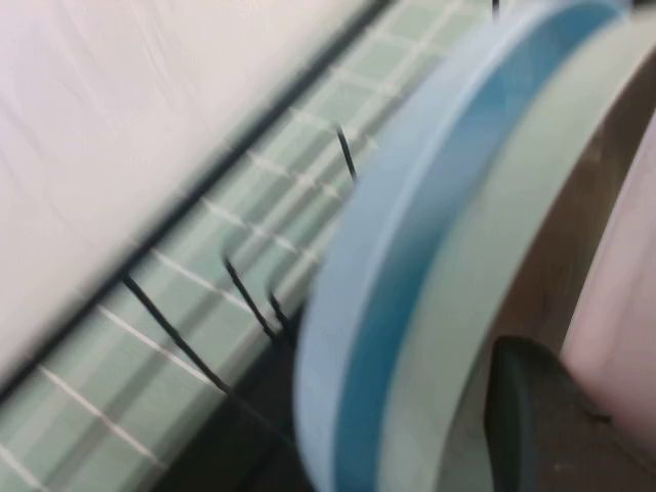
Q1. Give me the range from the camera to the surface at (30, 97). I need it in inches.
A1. 16.1 in

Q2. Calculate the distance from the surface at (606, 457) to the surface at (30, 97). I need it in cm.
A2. 42.1 cm

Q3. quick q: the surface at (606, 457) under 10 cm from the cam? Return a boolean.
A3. true

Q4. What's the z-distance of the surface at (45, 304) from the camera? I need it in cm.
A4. 47.9 cm

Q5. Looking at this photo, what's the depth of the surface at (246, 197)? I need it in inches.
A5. 20.7 in

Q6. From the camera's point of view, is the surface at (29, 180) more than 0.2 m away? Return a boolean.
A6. true

